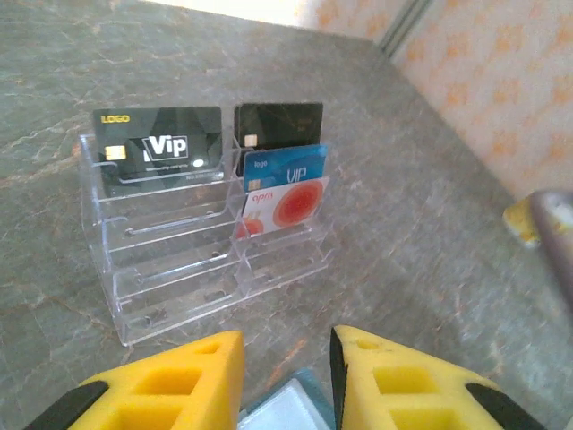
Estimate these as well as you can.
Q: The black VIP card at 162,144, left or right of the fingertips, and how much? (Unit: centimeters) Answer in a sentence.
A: The arm's lateral step to align the jaws with the black VIP card at 162,144 is 8.3 cm to the left.
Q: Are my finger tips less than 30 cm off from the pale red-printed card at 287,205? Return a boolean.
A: true
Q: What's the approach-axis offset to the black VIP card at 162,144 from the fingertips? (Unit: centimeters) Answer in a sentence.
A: Moving straight along its axis, the tool tip reaches the level of the black VIP card at 162,144 after 16.0 cm.
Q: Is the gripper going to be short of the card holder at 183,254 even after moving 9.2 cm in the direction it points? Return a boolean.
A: true
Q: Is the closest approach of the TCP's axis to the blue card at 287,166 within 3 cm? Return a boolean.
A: true
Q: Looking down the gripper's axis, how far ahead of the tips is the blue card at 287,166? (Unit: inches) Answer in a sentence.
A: Projected onto the approach axis, the distance from the fingertips to the blue card at 287,166 comes to 8.3 in.
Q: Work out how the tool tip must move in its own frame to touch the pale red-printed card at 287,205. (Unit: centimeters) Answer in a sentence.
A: In the end effector's own frame, reaching the pale red-printed card at 287,205 takes a move of 0.1 cm to the right, 5.2 cm down and 20.8 cm forward.
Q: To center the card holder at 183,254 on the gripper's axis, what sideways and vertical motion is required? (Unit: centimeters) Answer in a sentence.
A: Aligning the claw with the card holder at 183,254 in the tool frame takes 8.6 cm to the left and 8.6 cm down.
